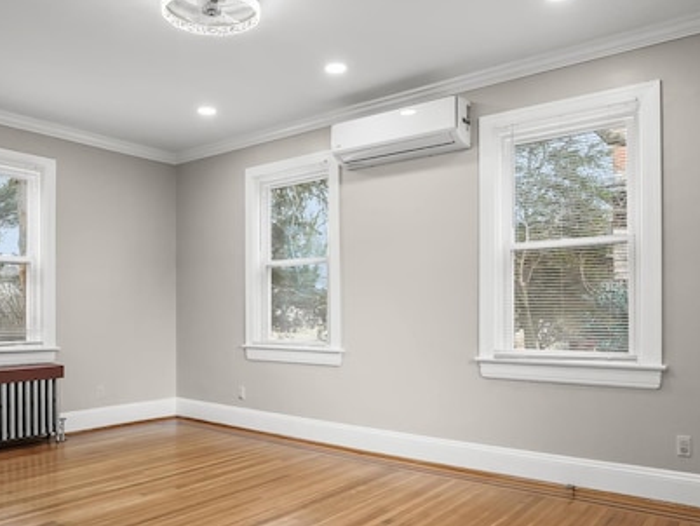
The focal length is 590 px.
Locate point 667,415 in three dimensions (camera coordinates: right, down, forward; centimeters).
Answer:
(188, 92, 357)

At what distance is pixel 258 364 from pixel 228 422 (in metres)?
0.71

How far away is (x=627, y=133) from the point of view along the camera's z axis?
3953 millimetres

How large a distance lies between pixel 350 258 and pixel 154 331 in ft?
8.20

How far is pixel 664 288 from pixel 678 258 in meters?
0.19

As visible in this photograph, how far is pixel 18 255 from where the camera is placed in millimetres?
5190

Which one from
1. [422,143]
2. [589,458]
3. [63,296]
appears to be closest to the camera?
[589,458]

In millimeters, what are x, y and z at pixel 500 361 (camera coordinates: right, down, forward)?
(1043, 696, 4161)

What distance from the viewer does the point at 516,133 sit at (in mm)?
4329

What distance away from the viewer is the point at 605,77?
4016 mm

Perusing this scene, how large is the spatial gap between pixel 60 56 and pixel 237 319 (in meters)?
2.80

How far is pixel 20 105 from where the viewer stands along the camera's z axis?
491 centimetres

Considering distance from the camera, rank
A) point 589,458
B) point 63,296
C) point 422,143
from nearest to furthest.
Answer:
1. point 589,458
2. point 422,143
3. point 63,296

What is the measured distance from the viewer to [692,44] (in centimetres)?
375

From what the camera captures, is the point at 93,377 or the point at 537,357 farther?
the point at 93,377

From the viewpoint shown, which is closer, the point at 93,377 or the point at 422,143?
the point at 422,143

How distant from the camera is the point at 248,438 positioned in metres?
5.34

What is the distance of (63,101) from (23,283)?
1648 mm

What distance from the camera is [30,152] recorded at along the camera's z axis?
5285 millimetres

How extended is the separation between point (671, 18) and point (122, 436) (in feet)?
17.2

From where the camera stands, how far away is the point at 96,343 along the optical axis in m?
5.64

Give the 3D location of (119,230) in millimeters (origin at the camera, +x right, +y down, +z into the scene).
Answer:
(-2341, -317, 5940)

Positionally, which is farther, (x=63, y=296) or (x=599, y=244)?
(x=63, y=296)
